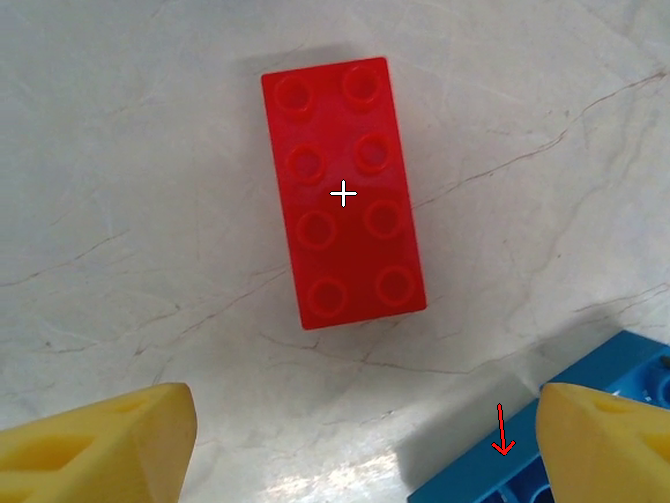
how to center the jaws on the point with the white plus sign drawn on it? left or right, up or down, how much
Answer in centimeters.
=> left 0.5; up 3.4
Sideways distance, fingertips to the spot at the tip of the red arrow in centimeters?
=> right 3.6
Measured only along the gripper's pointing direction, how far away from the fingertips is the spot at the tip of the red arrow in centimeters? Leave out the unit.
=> 1.3
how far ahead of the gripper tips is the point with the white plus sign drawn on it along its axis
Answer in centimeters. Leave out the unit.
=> 3.5
